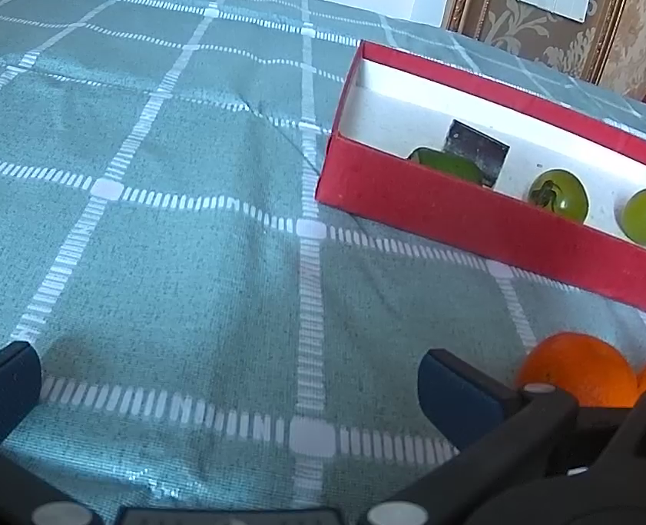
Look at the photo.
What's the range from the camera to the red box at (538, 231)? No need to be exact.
~24 centimetres
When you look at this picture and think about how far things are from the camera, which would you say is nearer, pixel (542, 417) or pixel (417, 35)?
Pixel (542, 417)
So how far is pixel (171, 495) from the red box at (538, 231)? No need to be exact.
~19 centimetres
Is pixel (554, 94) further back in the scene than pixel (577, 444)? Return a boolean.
True
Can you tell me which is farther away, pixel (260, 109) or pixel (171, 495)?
Pixel (260, 109)
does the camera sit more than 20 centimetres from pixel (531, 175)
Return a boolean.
True
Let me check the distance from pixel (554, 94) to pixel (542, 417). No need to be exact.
~55 centimetres
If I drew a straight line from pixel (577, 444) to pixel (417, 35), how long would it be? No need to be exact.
~57 centimetres
